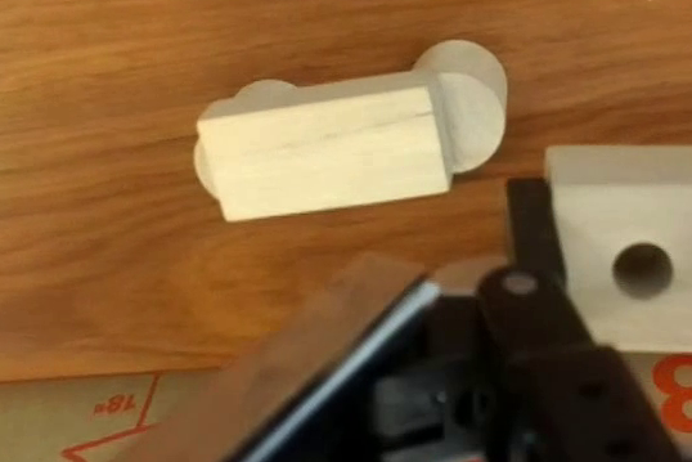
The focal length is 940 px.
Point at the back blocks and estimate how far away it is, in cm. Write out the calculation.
Position in the image: (326, 153)
Opposite edges: (342, 81), (369, 203)
Size in pixels = √((369 − 342)² + (203 − 81)²) = 125 px
True size ≈ 3.1 cm
Depth = focal length × true size / size in pixels = 940 × 3.1 / 125 = 23.3 cm
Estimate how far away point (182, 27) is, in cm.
27.3
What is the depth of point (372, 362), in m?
0.111
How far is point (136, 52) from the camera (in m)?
0.277
